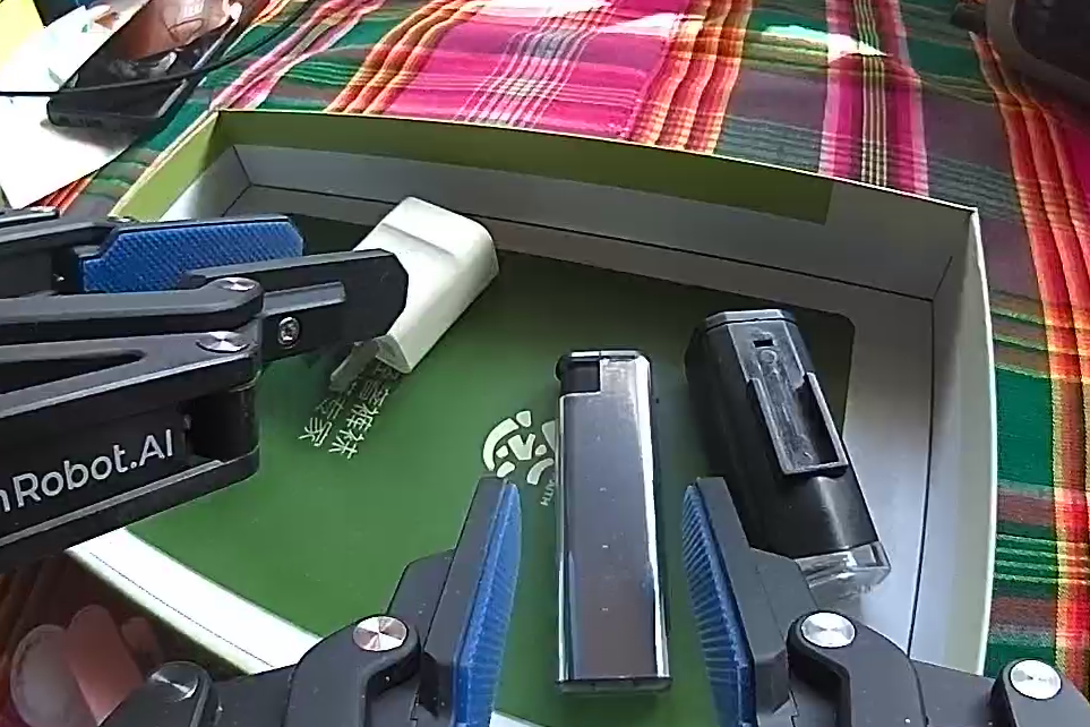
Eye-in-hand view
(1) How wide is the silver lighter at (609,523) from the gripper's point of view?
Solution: 20 millimeters wide.
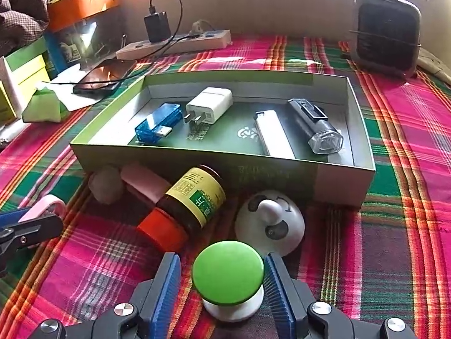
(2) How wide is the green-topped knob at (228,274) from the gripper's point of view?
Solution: 31 millimeters wide.
